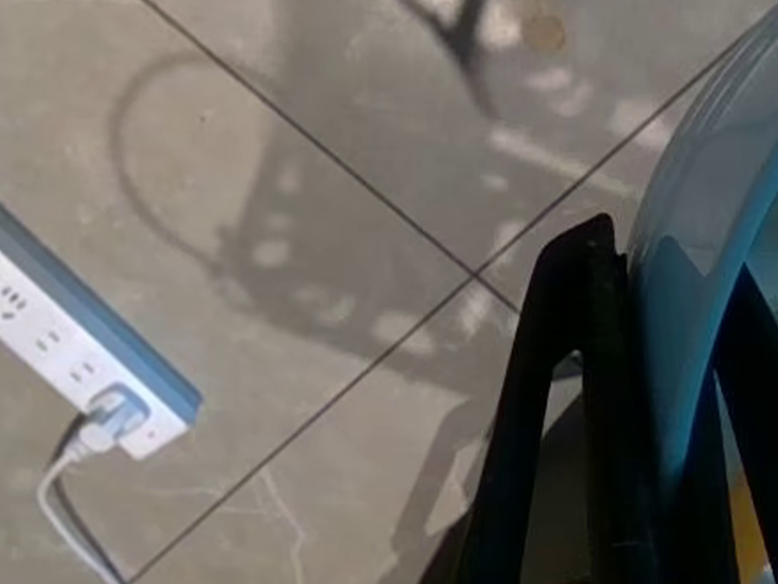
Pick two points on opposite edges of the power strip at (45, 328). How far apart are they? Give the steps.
Real size ~ 6.6 cm
Opposite edges: (19, 358), (85, 284)
Size in pixels = sqrt((85 - 19)**2 + (358 - 284)**2) = 99 px
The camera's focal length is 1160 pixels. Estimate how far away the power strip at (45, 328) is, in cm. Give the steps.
Depth = focal length * real size / size in pixels = 1160 * 6.6 / 99 = 77.3 cm
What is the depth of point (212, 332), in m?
0.78
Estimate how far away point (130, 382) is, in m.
0.77
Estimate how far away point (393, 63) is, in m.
0.67
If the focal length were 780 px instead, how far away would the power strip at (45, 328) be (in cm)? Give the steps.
Depth = focal length * real size / size in pixels = 780 * 6.6 / 99 = 52.0 cm
